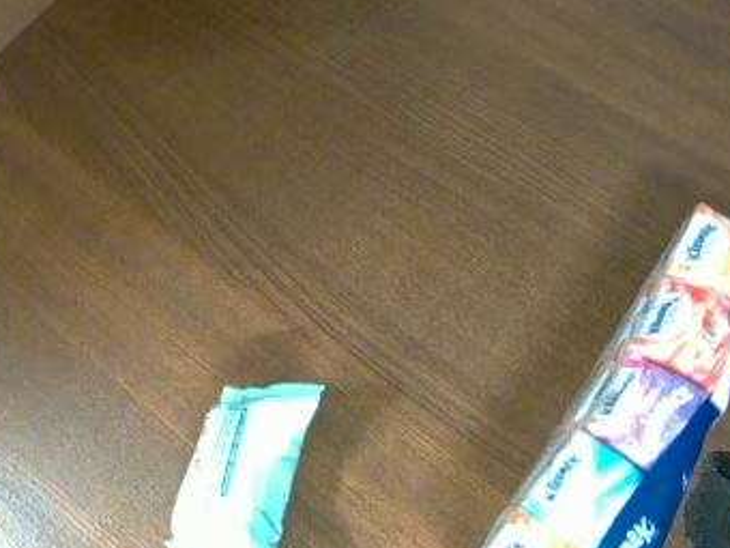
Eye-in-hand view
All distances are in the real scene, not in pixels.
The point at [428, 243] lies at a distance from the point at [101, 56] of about 31.7 centimeters.
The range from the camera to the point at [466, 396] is 44.6 centimeters.
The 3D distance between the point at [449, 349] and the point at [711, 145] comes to 24.6 centimeters.
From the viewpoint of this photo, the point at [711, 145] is 50.3 centimeters away.
